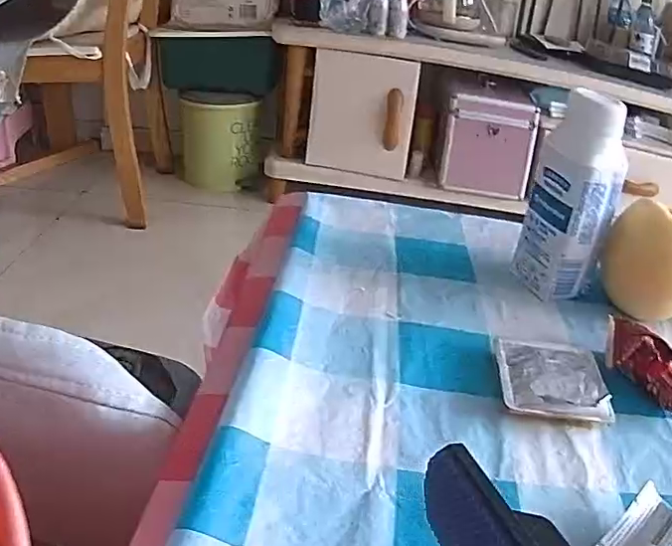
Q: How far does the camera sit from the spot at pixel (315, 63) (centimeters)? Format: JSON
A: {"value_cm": 136}
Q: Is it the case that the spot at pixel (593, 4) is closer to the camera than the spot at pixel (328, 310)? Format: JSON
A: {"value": false}
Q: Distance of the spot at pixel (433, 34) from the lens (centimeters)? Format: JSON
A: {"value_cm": 135}
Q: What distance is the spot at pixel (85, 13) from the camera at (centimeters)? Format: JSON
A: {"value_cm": 110}
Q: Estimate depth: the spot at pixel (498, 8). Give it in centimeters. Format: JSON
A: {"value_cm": 152}
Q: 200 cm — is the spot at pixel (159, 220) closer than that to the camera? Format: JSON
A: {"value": true}
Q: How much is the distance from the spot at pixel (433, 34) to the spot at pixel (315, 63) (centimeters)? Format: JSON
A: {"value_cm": 29}
